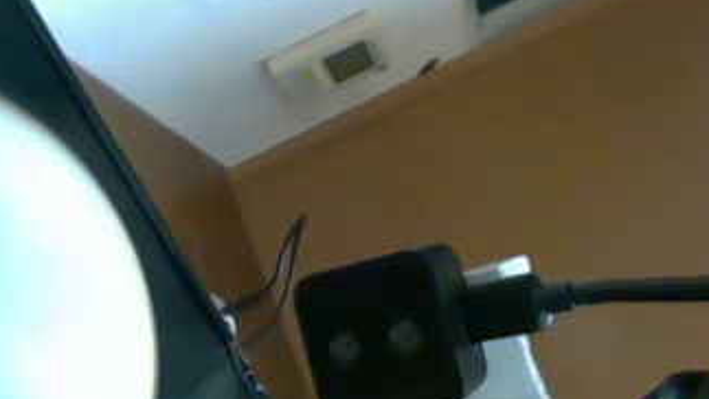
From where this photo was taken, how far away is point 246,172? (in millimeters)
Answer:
1029
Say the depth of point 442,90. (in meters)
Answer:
0.99
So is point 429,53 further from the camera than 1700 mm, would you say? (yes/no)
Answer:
No
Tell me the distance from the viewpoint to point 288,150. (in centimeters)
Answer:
102
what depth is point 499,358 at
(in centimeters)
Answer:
19
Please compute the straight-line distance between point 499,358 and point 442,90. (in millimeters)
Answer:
828
